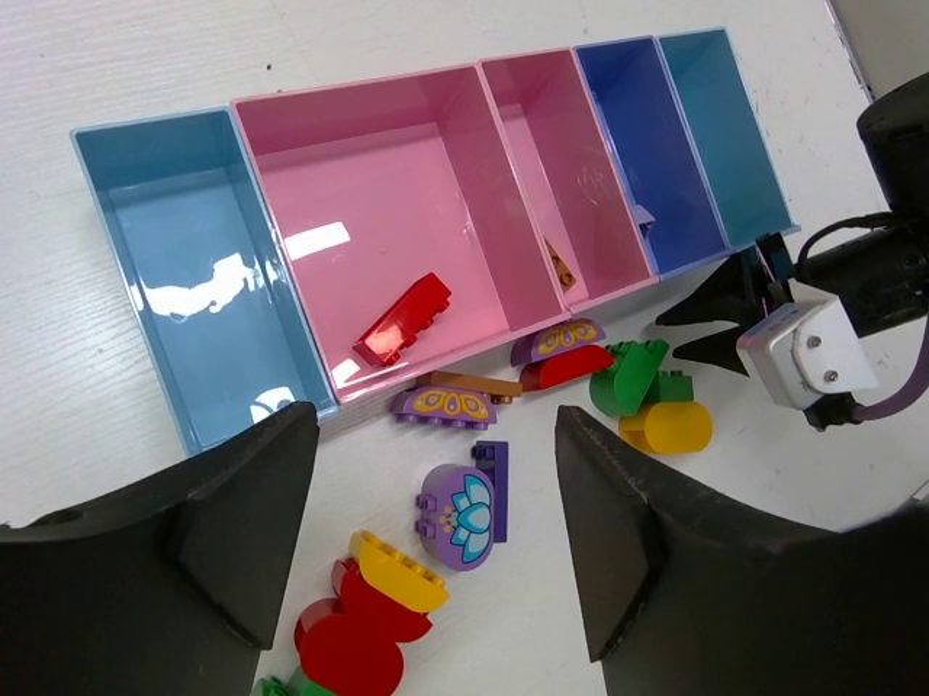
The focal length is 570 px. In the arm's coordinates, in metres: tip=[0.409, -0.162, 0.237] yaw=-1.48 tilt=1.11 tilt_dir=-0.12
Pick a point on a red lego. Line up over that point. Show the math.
Red lego: pixel (405, 319)
Going straight down, the gripper lands at: (309, 439)
Gap right in the image ≈ 0.050 m
Gap up in the image ≈ 0.073 m
Image right, in the arm's axes = (cos(yaw), sin(yaw)) = (cos(-1.48), sin(-1.48)) = (0.091, -0.996)
Image up, in the arm's axes = (-sin(yaw), cos(yaw)) = (0.996, 0.091)
Move = gap right × image right + gap up × image up = 0.050 × (0.091, -0.996) + 0.073 × (0.996, 0.091) = (0.077, -0.043) m
Goal = tip + move = (0.409, -0.162) + (0.077, -0.043) = (0.486, -0.205) m
Length of the move = √(0.077² + (-0.043)²) = 0.088 m
Already lined up (within 0.02 m)? 0.088 ≥ 0.02, so no
